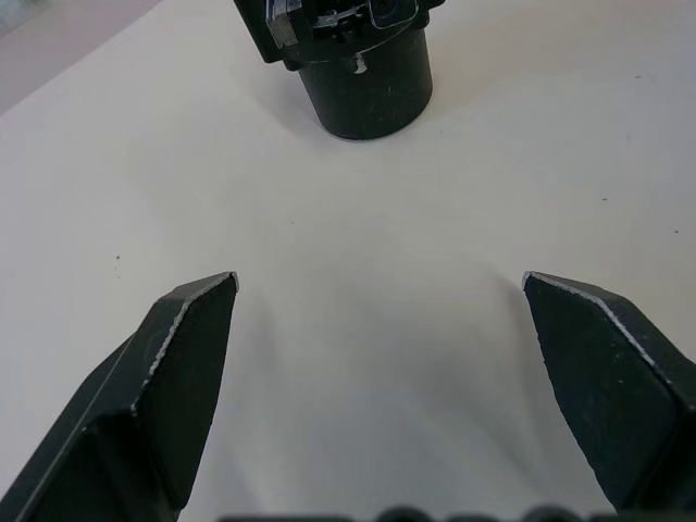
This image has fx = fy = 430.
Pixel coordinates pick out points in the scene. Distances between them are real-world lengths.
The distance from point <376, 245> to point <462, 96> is 78 mm.
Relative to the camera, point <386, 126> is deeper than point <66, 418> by 117 mm.
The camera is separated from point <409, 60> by 159 mm.
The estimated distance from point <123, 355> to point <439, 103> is 156 mm.
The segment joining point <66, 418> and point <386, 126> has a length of 150 mm.
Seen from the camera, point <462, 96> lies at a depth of 177 mm.
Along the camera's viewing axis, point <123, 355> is 65 mm out.
